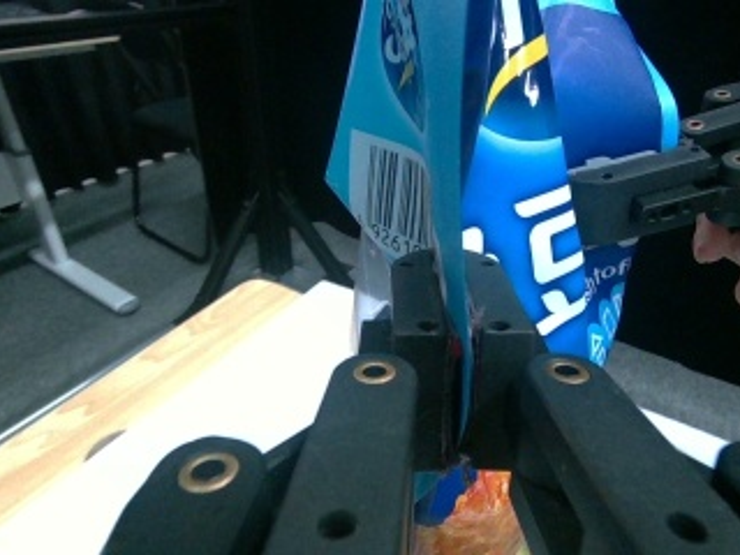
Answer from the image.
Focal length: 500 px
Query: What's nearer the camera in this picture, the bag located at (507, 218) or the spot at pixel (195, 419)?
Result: the bag located at (507, 218)
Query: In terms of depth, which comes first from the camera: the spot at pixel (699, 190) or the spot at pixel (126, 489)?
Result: the spot at pixel (699, 190)
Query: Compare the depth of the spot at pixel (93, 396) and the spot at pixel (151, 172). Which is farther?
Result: the spot at pixel (151, 172)
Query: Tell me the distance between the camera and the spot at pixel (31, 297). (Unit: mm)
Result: roughly 1539 millimeters
